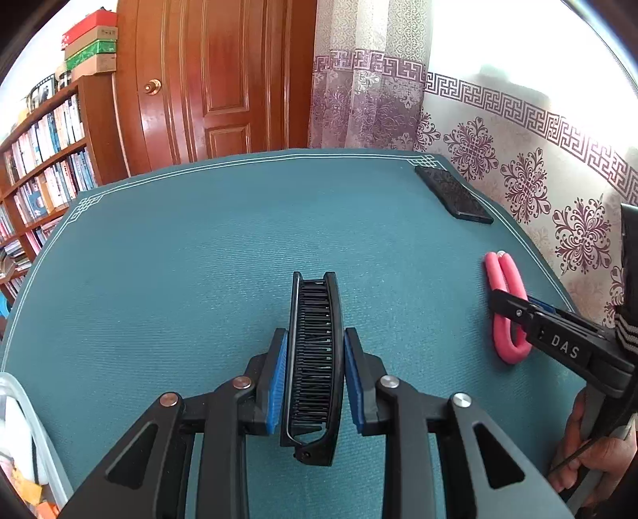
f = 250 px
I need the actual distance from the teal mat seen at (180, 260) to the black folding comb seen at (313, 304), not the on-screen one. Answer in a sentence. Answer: The distance from the teal mat seen at (180, 260) to the black folding comb seen at (313, 304) is 14.9 centimetres.
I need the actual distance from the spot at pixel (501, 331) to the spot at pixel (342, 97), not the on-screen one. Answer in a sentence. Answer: The distance from the spot at pixel (501, 331) to the spot at pixel (342, 97) is 48.9 centimetres.
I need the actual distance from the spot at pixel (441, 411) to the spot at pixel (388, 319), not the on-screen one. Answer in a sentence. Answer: The distance from the spot at pixel (441, 411) to the spot at pixel (388, 319) is 11.0 centimetres.
